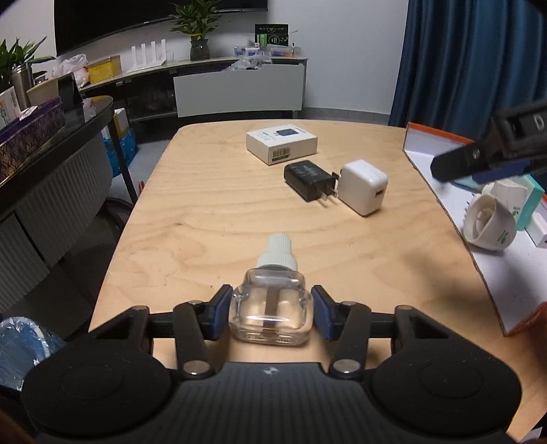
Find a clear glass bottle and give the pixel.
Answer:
(272, 313)

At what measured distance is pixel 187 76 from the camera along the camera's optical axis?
3.085 ft

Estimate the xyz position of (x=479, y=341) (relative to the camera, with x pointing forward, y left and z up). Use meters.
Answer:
(0.135, -0.160, -0.083)

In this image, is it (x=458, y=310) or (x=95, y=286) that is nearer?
(x=458, y=310)

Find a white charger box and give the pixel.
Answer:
(282, 142)

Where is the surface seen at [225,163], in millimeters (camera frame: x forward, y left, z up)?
(307, 59, 87)

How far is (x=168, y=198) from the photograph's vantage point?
0.253 meters

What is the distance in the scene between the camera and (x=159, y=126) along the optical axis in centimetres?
144.4

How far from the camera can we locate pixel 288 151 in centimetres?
30.6

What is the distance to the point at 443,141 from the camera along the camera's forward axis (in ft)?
1.115

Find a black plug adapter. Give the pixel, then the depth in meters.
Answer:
(308, 179), 0.241 meters

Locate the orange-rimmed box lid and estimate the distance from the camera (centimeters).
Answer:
[441,191], 27.8 centimeters

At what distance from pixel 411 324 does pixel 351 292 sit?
0.316 feet

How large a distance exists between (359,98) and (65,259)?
6.117ft

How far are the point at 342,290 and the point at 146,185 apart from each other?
0.795 feet

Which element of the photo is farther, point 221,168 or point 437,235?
point 221,168

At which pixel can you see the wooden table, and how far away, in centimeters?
(205,212), 23.7 centimeters

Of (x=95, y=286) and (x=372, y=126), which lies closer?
(x=372, y=126)

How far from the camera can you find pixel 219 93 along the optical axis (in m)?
1.029

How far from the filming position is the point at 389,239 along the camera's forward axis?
0.704ft

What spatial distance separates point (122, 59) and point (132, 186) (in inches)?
44.77

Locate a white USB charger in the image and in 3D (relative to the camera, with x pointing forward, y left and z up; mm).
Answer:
(364, 186), at (218, -83, 43)

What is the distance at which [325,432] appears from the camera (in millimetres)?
38
